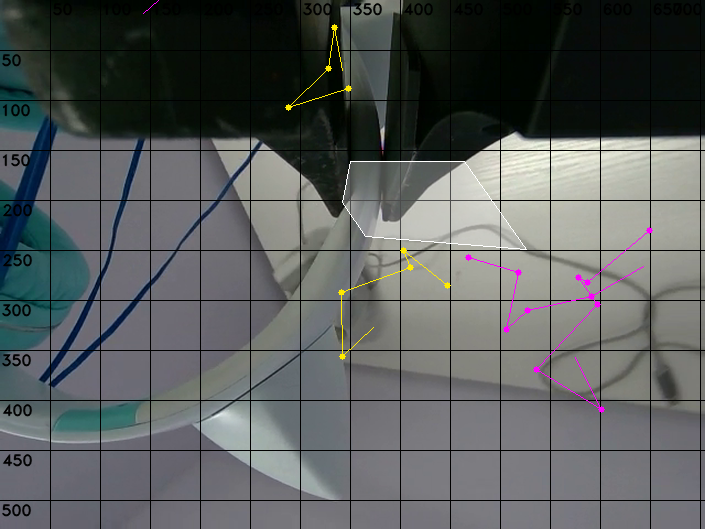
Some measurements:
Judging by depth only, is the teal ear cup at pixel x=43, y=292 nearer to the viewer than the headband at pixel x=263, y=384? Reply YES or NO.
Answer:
NO
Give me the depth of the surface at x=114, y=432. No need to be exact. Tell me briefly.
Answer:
12 centimetres, roughly.
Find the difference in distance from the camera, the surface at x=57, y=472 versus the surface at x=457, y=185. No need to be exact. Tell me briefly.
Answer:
By about 11 centimetres.
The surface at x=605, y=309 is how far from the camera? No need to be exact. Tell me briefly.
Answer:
Close to 49 centimetres.
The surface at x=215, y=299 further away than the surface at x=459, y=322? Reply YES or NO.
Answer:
YES
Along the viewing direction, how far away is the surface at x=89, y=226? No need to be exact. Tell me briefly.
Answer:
It's 72 centimetres away.
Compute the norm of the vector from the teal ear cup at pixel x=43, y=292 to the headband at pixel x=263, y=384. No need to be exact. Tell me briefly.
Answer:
Around 8 centimetres.
